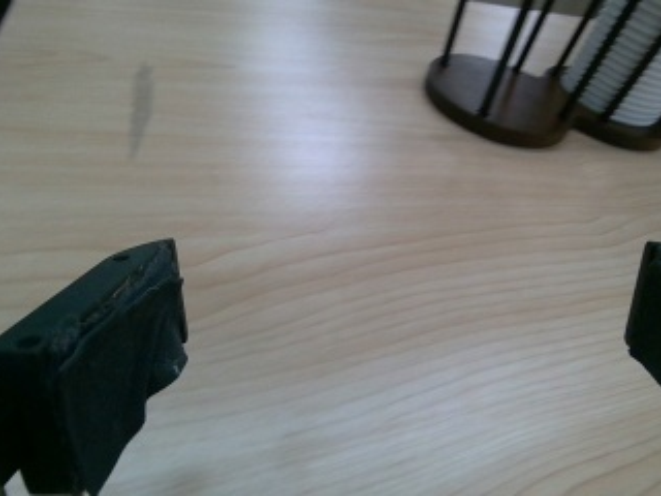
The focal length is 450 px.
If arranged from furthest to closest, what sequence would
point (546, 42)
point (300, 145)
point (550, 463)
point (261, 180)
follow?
point (546, 42) > point (300, 145) > point (261, 180) > point (550, 463)

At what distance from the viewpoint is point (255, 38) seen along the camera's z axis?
320 mm

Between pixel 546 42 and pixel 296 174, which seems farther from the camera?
pixel 546 42

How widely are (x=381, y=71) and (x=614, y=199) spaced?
0.582ft

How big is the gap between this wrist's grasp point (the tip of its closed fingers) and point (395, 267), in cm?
8.1

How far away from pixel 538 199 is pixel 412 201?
79 millimetres

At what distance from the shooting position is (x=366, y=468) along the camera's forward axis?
13.3cm

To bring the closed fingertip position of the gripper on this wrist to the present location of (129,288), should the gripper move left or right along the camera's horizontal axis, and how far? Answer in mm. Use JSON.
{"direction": "left", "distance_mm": 49}

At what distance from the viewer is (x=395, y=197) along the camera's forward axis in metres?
0.224

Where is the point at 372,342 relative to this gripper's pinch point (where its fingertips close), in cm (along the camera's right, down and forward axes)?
(-0.1, 3.2, 5.3)

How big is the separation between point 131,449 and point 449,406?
0.324ft

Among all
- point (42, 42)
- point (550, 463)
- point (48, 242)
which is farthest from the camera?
point (42, 42)

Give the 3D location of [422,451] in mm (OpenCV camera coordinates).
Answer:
(29, 64, 139)

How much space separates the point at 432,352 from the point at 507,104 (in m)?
0.204

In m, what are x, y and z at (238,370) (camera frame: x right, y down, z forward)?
(-0.030, 0.040, 0.148)

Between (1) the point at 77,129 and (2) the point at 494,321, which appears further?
(1) the point at 77,129

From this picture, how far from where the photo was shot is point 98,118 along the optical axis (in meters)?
0.226

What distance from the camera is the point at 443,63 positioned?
316mm

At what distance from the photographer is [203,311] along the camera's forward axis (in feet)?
0.529

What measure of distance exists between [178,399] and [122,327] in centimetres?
7.9

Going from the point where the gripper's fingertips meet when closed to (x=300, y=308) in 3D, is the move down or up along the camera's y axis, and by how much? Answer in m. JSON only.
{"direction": "down", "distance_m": 0.021}

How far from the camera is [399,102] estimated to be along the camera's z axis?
0.293m

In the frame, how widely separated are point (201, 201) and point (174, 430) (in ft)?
0.325

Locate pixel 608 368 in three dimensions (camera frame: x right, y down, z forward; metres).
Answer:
(0.112, 0.049, 0.173)

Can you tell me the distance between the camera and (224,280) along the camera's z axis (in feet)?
0.565

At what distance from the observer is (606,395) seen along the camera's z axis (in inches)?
6.45

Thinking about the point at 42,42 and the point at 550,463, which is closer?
the point at 550,463
